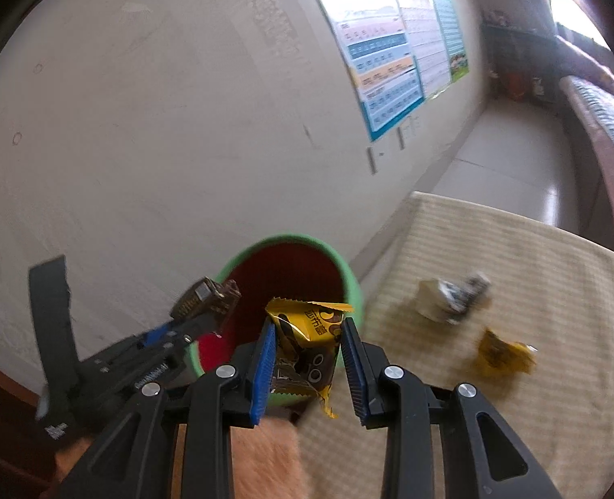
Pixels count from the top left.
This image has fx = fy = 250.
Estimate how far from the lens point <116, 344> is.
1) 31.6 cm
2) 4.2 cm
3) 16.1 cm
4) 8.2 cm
3)
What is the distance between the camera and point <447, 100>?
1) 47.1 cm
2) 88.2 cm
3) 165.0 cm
2)
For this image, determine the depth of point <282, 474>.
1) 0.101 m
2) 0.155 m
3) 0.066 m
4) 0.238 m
2)
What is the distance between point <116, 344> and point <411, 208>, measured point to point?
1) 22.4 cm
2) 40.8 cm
2)
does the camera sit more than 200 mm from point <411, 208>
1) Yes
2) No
1)
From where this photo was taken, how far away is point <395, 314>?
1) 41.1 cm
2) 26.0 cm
2)
